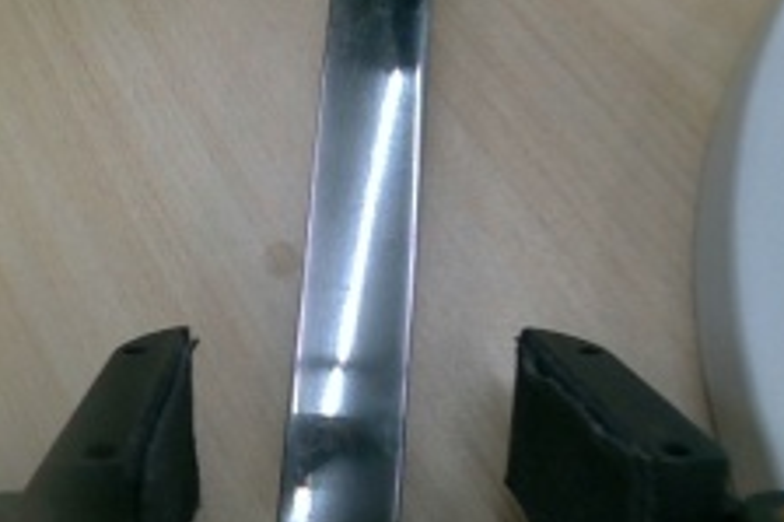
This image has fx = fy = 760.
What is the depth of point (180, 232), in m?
0.132
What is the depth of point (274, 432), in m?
0.122
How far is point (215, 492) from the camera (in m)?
0.121
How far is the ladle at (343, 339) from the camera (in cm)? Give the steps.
Physical size ≈ 1.7 cm
Endpoints: (299, 336), (407, 344)
Size in pixels = √((407 - 299)² + (344 - 336)²) = 108 px
Distance from the camera = focal length · physical size / size in pixels = 760 · 1.7 / 108 = 12.0 cm
